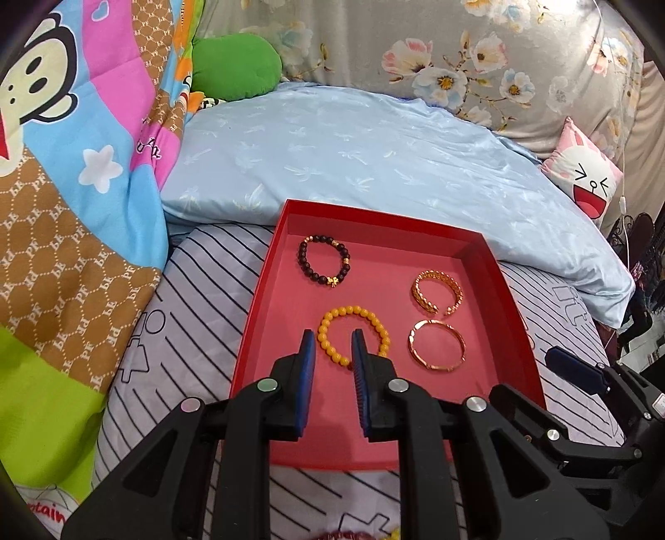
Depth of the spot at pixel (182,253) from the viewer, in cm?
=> 25.3 cm.
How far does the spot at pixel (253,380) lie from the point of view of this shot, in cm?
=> 17.6 cm.
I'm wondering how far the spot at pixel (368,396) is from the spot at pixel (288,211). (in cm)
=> 22.7 cm.
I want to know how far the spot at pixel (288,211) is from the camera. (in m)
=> 0.269 m.
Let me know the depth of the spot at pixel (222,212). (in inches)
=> 10.8 in.
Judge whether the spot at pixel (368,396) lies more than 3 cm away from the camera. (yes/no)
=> Yes.
